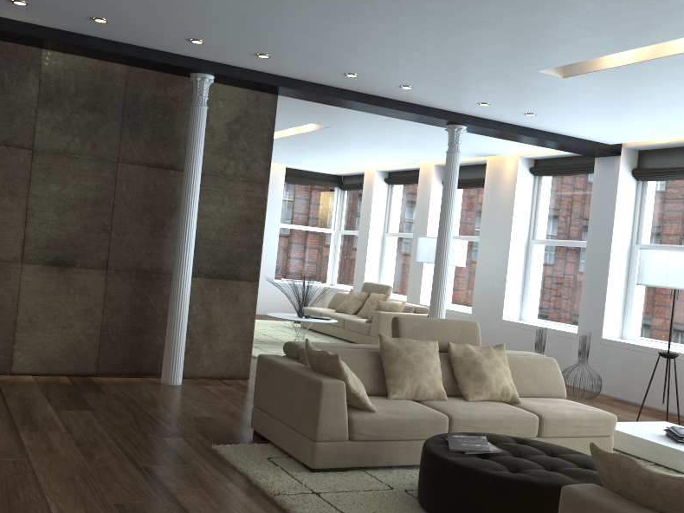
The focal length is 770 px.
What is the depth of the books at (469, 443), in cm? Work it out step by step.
Opposite edges: (448, 443), (489, 445)
True span ≈ 23.5 cm
Apparent span = √((489 - 448)² + (445 - 443)²) = 41 px
Depth = focal length × true span / apparent span = 770 × 23.5 / 41 = 441.3 cm
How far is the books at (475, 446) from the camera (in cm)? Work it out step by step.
Opposite edges: (449, 449), (501, 449)
True span ≈ 29.4 cm
Apparent span = 501 - 449 = 52 px
Depth = focal length × true span / apparent span = 770 × 29.4 / 52 = 435.3 cm
